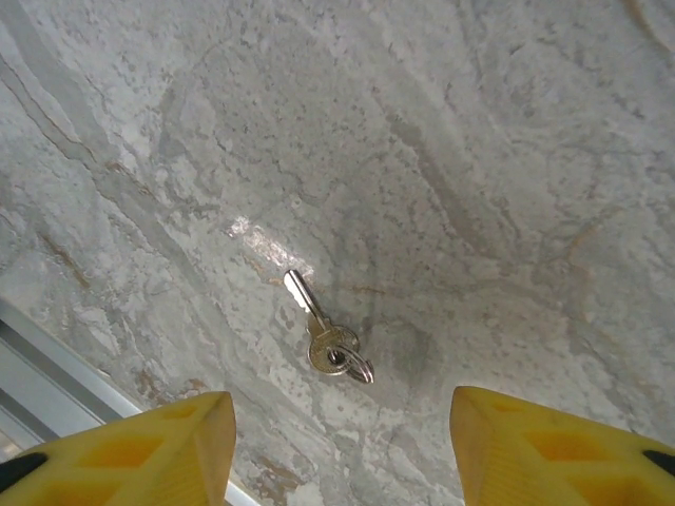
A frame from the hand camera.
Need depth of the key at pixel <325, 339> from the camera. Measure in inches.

4.9 inches, roughly.

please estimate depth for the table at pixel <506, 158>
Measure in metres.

It's roughly 0.104 metres from the lens.

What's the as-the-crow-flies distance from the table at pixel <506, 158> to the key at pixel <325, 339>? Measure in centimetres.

Best guess: 7.1 centimetres.

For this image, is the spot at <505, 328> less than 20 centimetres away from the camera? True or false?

true

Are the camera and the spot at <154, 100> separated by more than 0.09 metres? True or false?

true

